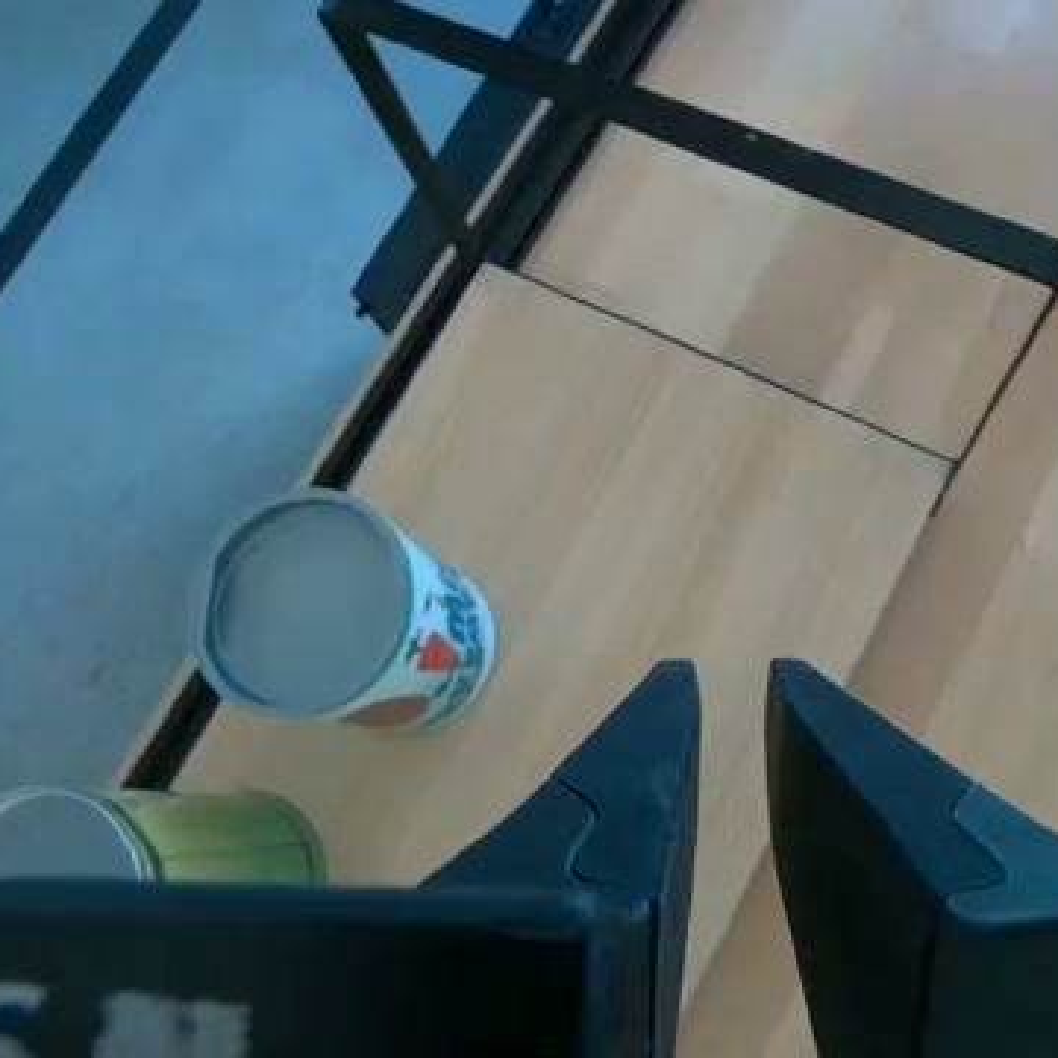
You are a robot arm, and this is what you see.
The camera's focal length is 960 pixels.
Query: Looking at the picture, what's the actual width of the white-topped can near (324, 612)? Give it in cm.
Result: 6.1 centimeters
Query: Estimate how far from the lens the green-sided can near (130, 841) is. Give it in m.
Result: 0.241 meters
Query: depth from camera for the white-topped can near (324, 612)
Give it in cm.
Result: 26.7 centimeters
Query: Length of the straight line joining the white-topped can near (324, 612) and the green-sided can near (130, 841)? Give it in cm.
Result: 7.5 centimeters
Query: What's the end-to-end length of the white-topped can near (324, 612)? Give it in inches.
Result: 3.8 inches
